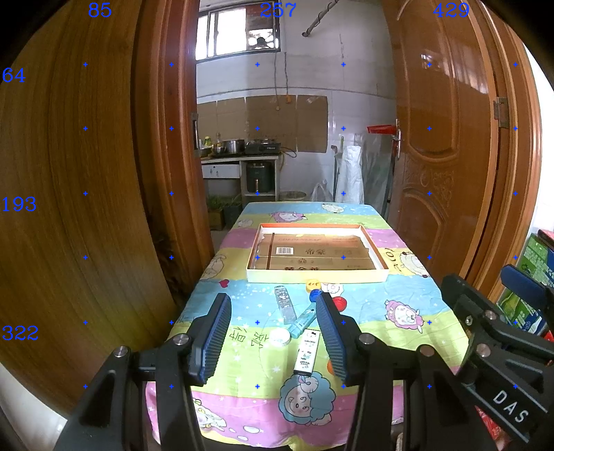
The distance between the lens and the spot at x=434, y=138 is 64.7 centimeters.
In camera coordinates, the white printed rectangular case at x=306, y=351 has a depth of 27.2 centimeters.
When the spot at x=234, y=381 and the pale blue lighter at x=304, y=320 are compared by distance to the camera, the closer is the spot at x=234, y=381.
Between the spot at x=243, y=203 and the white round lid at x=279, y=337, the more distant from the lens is the spot at x=243, y=203.
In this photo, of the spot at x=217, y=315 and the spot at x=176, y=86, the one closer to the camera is the spot at x=217, y=315.
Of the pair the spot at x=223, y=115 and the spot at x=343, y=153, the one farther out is the spot at x=223, y=115.
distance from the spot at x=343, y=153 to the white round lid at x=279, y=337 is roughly 158.8 centimeters
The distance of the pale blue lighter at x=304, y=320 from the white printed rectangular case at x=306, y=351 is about 6.2 centimeters.
